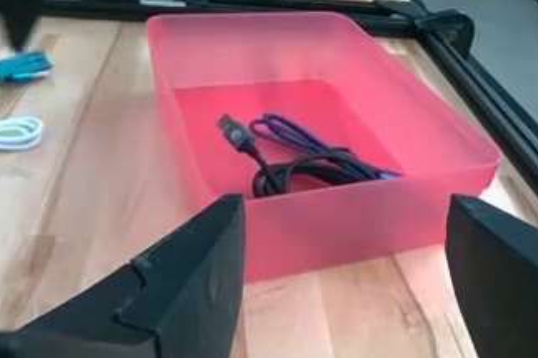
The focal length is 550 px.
Which direction and how far sideways to align the fingertips with the pink bin at 295,65?
A) 0.022 m right B) 0.022 m left
-> B
Tell me how much farther the gripper must advance to line up with the pink bin at 295,65.
A) 0.237 m B) 0.766 m C) 1.375 m D) 0.426 m
-> D
